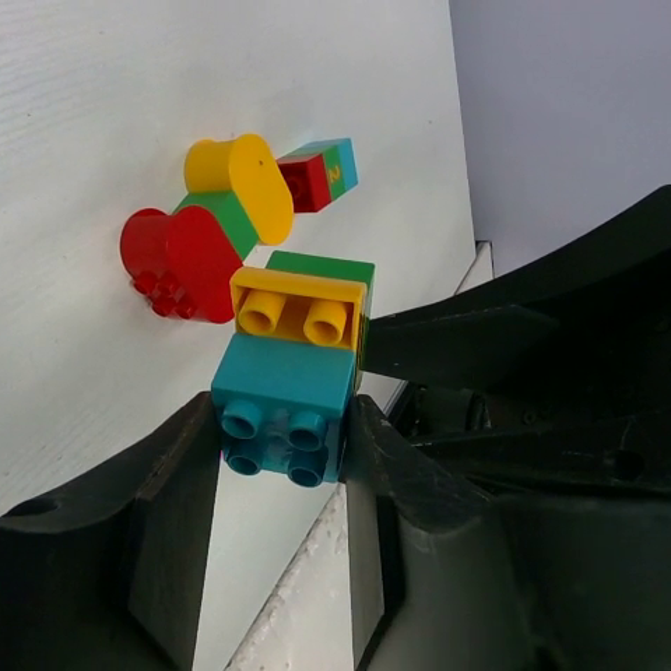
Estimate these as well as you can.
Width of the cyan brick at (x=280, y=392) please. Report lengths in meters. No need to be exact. 0.03
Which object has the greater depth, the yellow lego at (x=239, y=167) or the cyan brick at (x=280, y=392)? yellow lego
